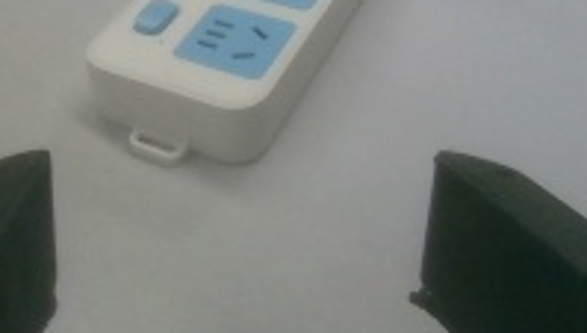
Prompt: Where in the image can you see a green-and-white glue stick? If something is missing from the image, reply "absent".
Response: absent

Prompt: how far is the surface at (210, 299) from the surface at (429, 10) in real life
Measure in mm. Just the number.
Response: 170

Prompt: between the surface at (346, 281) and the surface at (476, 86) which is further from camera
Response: surface at (476, 86)

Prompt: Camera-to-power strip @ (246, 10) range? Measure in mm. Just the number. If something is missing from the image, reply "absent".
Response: 239

